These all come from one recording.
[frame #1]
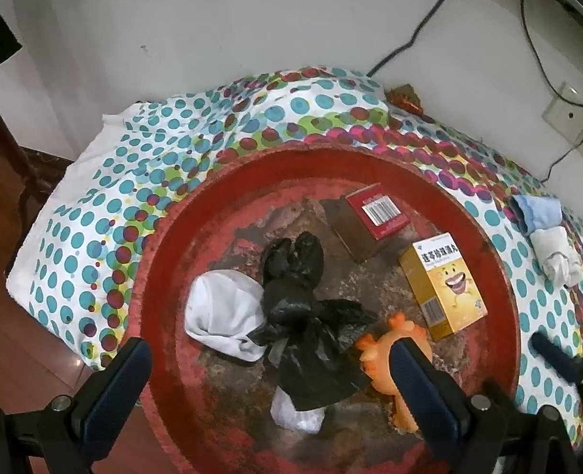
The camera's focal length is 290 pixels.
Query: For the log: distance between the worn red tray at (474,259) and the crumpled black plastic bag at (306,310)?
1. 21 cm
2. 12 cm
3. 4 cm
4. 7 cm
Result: 1. 21 cm
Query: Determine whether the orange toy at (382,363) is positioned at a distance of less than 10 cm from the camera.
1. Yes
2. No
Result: 2. No
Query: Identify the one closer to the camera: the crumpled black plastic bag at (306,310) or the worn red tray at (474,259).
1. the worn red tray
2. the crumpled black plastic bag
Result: 2. the crumpled black plastic bag
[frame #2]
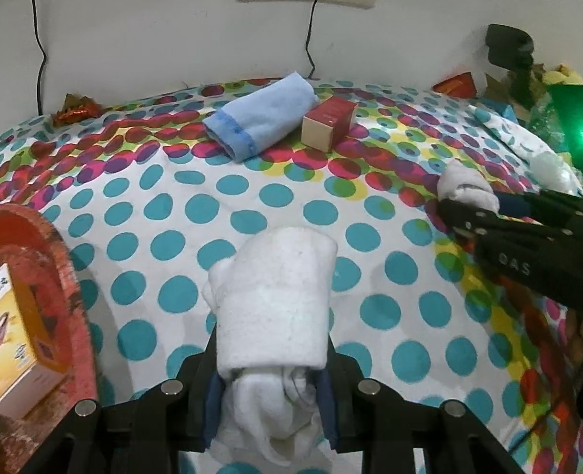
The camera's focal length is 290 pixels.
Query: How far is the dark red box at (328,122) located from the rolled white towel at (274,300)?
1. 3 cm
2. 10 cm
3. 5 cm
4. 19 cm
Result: 4. 19 cm
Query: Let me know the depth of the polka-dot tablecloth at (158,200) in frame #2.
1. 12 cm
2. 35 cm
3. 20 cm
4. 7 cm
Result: 3. 20 cm
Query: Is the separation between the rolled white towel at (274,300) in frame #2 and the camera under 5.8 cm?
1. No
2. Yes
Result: 1. No
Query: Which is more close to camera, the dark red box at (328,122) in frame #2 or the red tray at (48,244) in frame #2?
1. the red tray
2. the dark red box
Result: 1. the red tray
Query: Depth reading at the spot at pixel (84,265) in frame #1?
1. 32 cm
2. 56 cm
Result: 1. 32 cm
